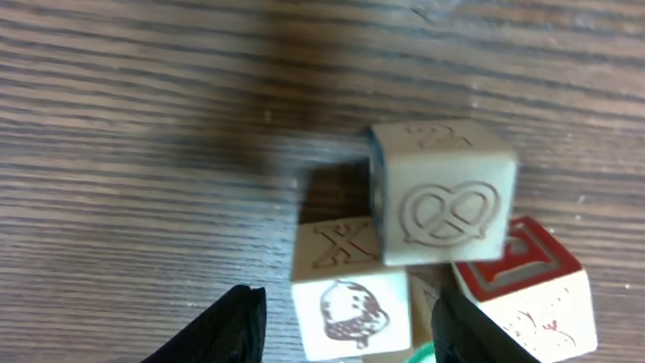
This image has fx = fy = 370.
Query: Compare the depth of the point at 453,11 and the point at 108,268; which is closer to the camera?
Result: The point at 453,11
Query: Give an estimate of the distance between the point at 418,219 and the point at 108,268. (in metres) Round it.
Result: 0.11m
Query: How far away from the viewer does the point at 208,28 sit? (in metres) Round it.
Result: 0.10m
